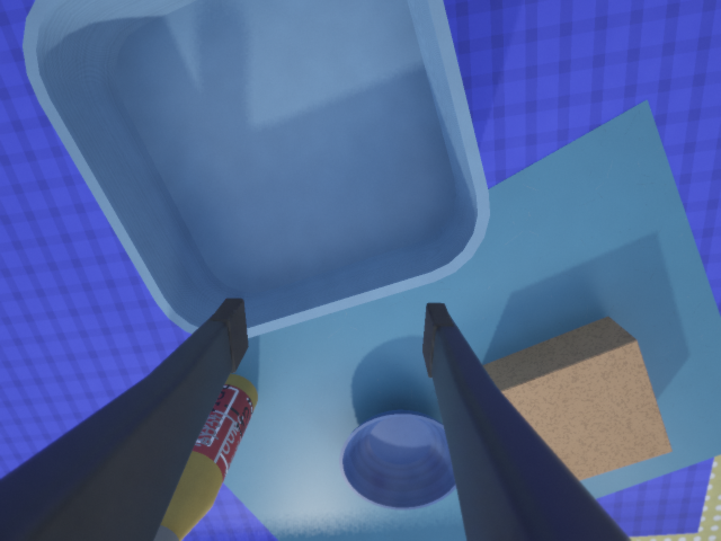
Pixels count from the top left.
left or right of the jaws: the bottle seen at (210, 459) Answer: Left.
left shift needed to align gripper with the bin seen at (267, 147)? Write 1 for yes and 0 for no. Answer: 1
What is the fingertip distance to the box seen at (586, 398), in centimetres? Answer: About 25.3 centimetres.
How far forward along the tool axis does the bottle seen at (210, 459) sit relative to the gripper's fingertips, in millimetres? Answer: About 77 millimetres.
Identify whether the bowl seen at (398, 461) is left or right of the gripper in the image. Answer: Right.
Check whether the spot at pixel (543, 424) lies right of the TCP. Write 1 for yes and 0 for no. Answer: 1
